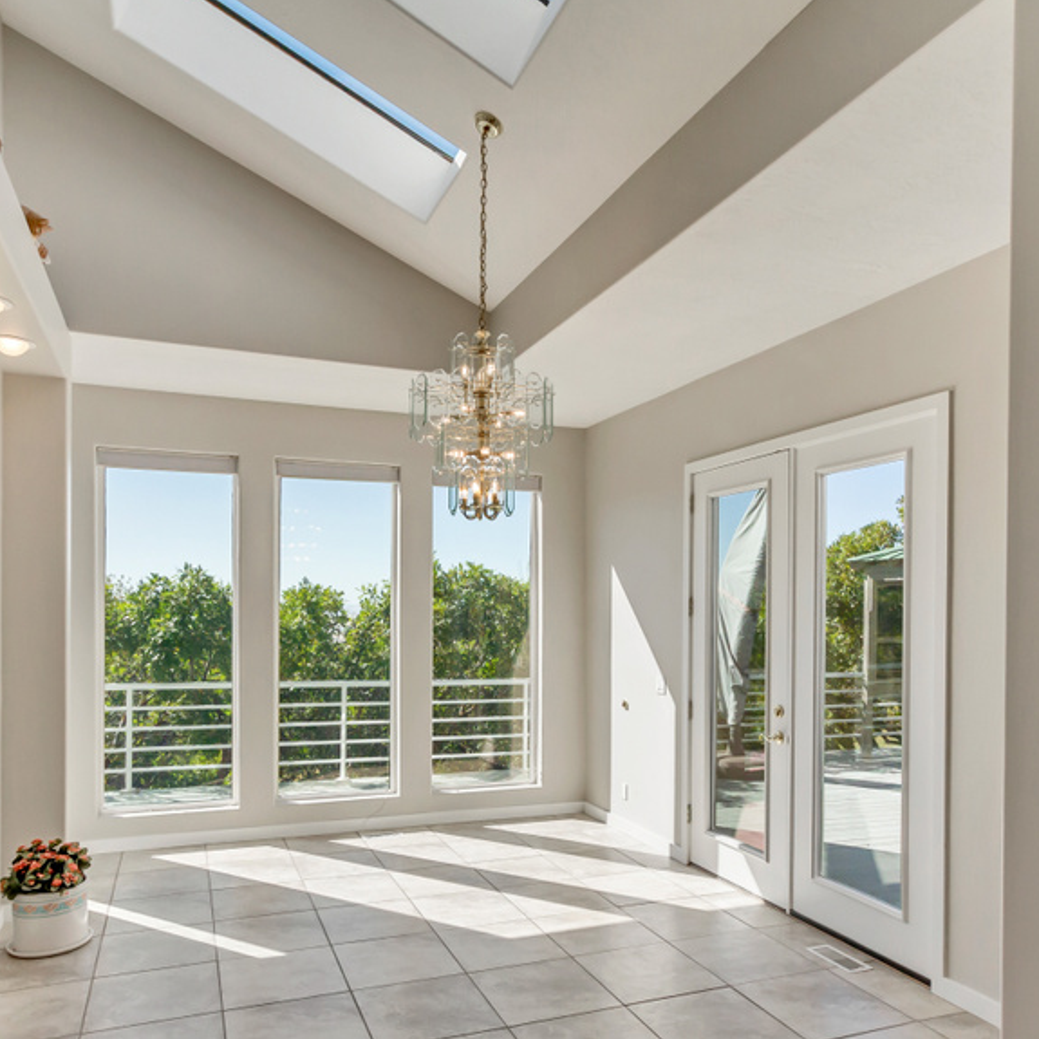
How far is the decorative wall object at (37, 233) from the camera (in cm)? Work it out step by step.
Opposite edges: (25, 204), (47, 262)
Physical span: about 23.2 cm
Apparent span = sqrt((47 - 25)^2 + (262 - 204)^2) = 62 px
Focal length: about 890 px
Depth = focal length * physical span / apparent span = 890 * 23.2 / 62 = 333.0 cm
